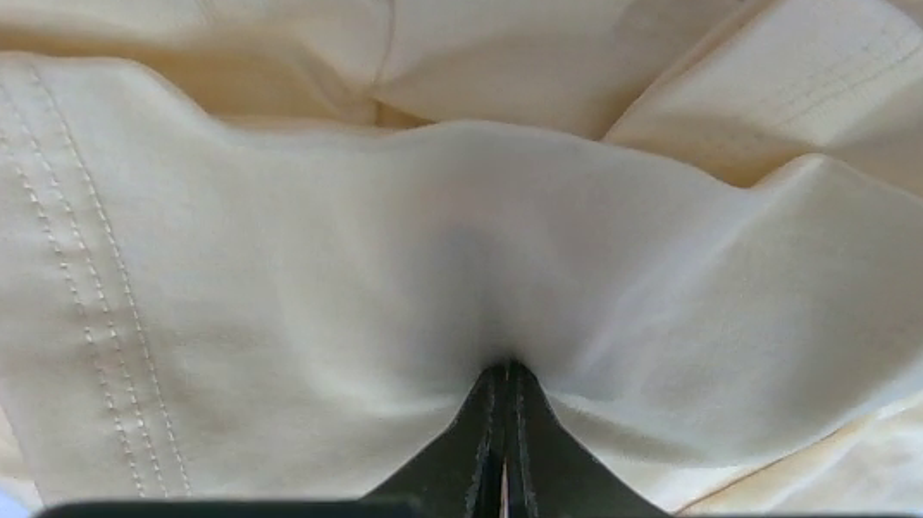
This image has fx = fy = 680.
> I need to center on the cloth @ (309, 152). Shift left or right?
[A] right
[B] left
[B] left
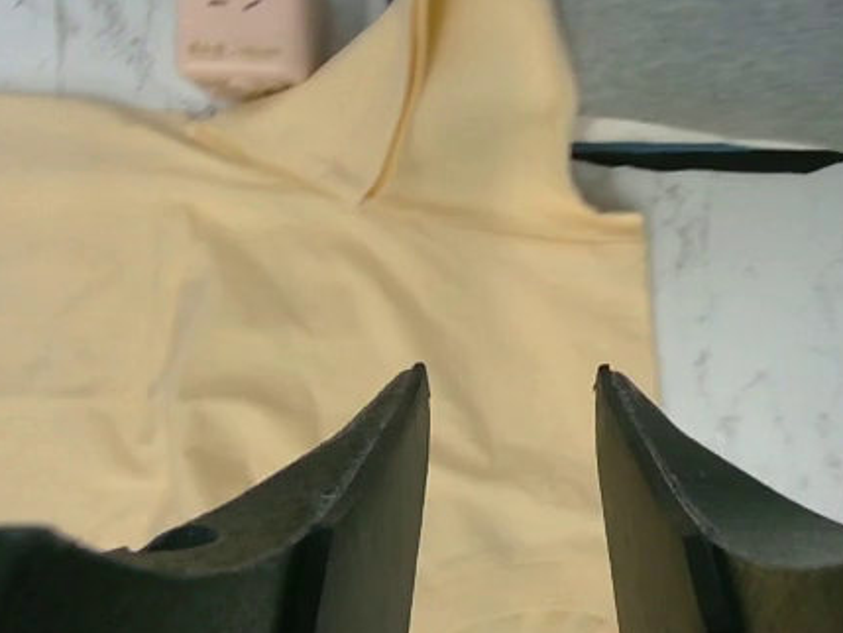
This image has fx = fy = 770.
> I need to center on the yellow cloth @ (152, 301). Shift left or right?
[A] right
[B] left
[B] left
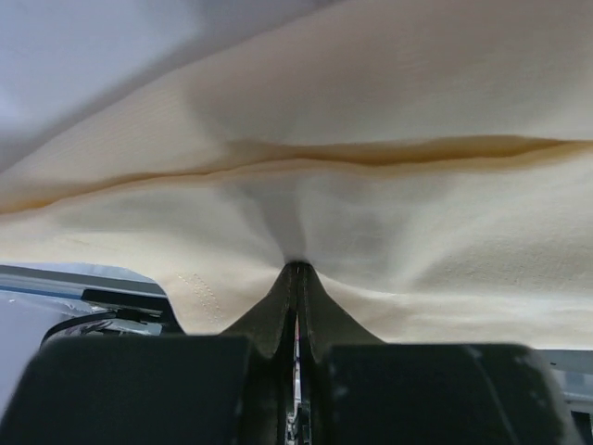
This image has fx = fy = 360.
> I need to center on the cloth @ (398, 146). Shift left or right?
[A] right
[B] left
[A] right
